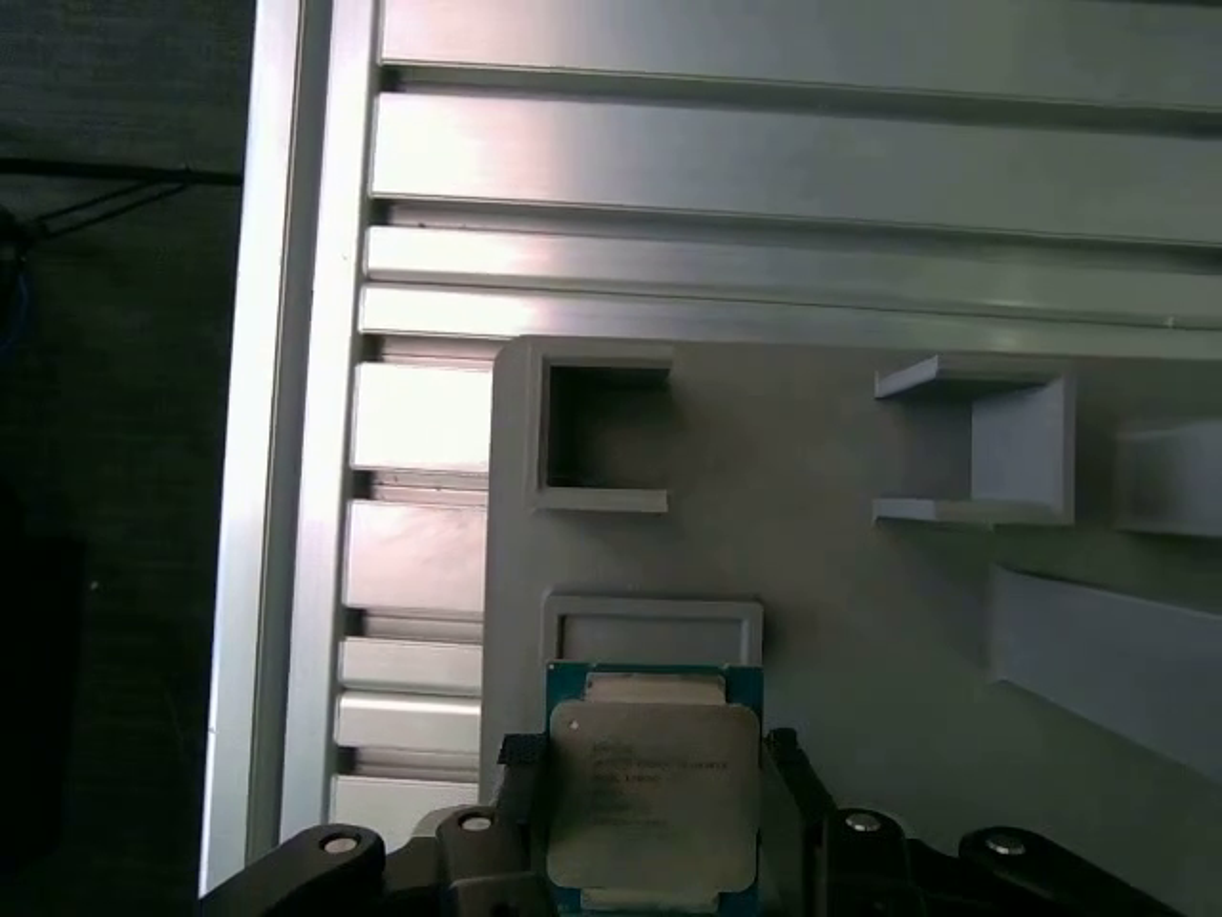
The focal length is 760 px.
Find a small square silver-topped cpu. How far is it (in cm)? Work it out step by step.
Location: (655, 822)
Endpoints: (556, 803), (757, 808)
Apparent size = sqrt((757 - 556)**2 + (808 - 803)**2) = 201 px
Real size ~ 4.0 cm
Distance = focal length * real size / apparent size = 760 * 4.0 / 201 = 15.1 cm
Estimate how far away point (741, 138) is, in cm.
22.1
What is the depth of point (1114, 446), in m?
0.21
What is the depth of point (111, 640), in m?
1.05
